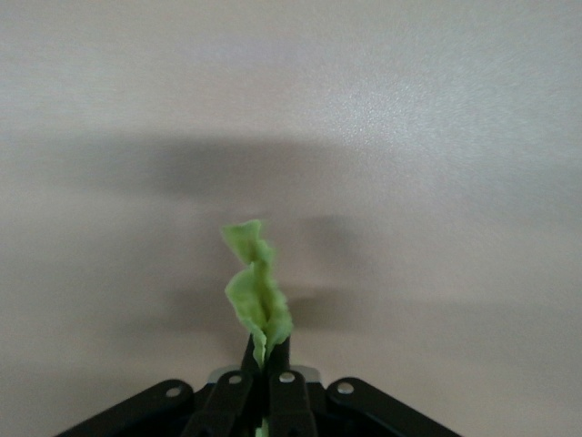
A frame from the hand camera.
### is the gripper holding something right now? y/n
Yes, something is pinched between its jaws.

### For pixel [376, 206] and the leaf at pixel [258, 290], whose distance to the camera is larger?
pixel [376, 206]

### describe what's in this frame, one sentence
A black gripper pinches a thin, crinkled, light green piece that looks like a leaf or cloth, over a plain greyish surface with soft shadows.

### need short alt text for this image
Crinkled green piece held in black gripper

